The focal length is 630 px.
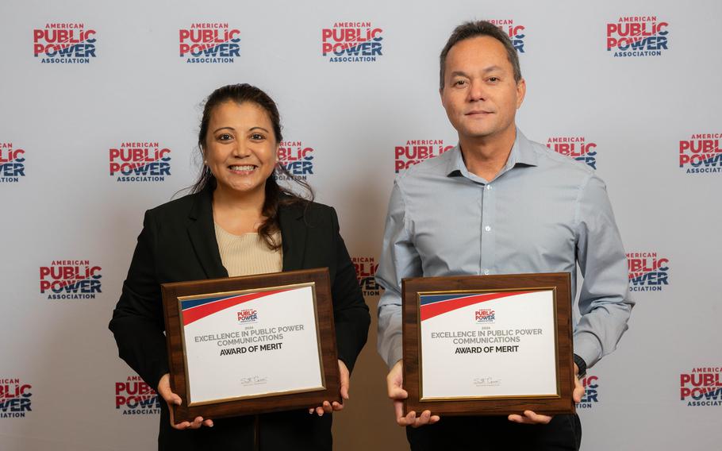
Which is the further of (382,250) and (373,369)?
(373,369)

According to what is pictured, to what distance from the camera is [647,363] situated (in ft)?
8.43

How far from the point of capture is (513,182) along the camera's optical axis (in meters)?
1.57

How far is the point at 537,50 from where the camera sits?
252 centimetres

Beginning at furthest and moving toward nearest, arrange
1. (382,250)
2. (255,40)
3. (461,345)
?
1. (255,40)
2. (382,250)
3. (461,345)

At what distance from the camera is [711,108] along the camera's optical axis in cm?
252

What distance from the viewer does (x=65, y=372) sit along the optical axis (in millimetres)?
2596

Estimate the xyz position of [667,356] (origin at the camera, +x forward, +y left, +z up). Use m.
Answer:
(2.56, -1.25, -0.54)

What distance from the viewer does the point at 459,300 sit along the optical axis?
1327mm

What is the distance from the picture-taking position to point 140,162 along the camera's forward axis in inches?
99.9

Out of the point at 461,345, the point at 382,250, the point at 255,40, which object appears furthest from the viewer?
the point at 255,40

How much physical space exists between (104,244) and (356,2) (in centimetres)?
141

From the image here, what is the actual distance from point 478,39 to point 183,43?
1.39m

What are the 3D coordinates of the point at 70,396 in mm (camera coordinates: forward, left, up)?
(2602, 1202, -707)

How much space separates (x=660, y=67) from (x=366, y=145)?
121 cm

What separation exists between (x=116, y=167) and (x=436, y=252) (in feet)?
5.11

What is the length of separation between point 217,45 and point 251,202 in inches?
44.5

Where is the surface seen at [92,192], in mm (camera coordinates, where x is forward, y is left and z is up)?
(2562, 1094, 134)

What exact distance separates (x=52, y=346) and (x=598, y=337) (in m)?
2.16

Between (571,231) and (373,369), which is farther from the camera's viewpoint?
(373,369)

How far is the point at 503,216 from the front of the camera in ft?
5.08

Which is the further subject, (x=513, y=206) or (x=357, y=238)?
(x=357, y=238)

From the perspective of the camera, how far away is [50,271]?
101 inches
